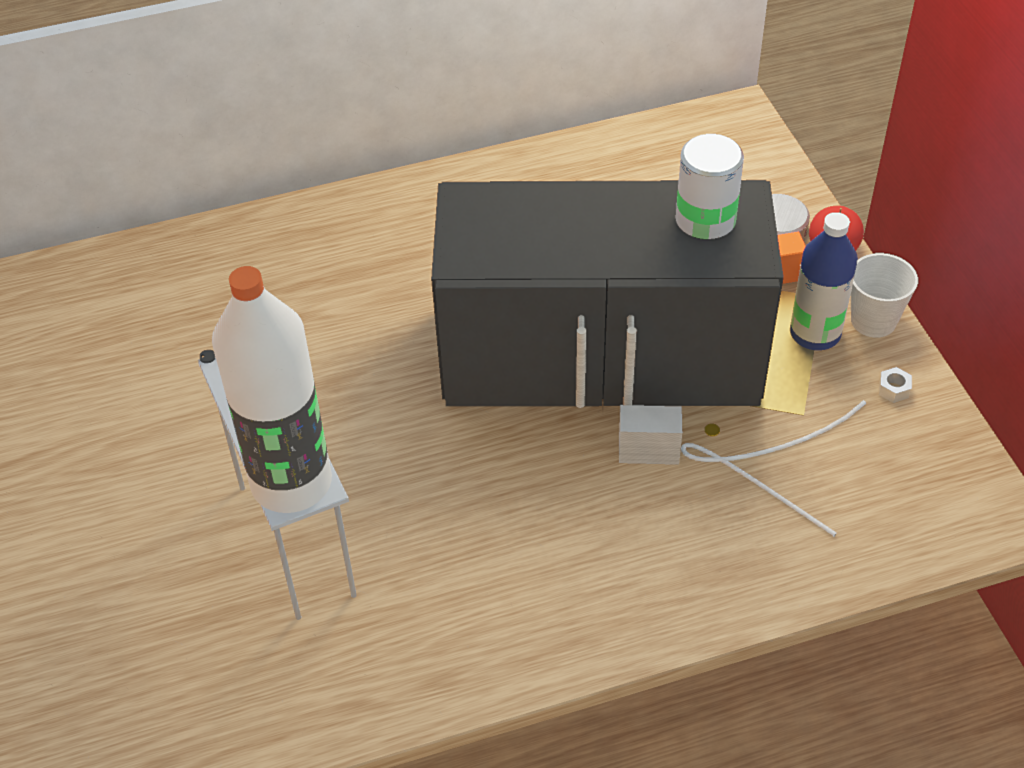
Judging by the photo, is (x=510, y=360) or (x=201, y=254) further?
(x=201, y=254)

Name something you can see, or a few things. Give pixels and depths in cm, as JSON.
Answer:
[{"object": "bottle", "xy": [824, 286], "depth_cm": 192.2}]

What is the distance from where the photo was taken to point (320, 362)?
2023 mm

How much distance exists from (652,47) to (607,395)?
639 mm

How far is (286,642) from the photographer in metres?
1.746

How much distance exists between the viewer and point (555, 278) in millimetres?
1798

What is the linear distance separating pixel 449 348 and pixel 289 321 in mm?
472

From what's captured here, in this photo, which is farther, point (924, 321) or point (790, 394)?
point (924, 321)

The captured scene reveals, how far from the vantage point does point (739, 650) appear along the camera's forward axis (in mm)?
1727

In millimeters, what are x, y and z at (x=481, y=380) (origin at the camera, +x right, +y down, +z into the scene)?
(-39, -4, 1922)

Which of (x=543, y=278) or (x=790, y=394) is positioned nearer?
(x=543, y=278)

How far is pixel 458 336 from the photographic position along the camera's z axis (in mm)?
1858

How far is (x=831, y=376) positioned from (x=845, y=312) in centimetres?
8.6

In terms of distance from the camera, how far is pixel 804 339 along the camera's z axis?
2.007 m

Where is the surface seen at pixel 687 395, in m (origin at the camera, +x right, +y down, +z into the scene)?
(0.226, 0.015, 1.938)

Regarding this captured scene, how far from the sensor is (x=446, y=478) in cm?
189.3

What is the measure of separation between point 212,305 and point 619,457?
62.2 cm

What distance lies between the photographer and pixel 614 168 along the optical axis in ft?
7.410
